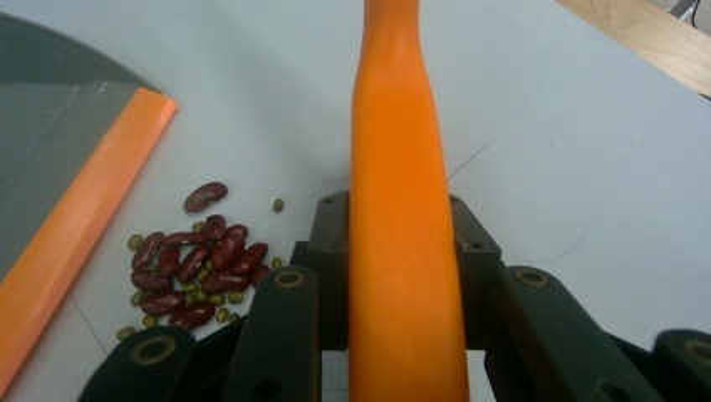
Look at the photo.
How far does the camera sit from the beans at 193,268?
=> 0.133 m
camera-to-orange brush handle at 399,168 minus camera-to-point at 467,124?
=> -0.093 m
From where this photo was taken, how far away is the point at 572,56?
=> 0.209 m
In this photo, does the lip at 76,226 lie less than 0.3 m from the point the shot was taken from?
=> yes
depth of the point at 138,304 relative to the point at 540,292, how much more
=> 0.064 m
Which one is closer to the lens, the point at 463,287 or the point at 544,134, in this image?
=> the point at 463,287
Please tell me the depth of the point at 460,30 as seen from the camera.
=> 0.209 m
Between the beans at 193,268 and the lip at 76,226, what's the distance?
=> 0.046 m
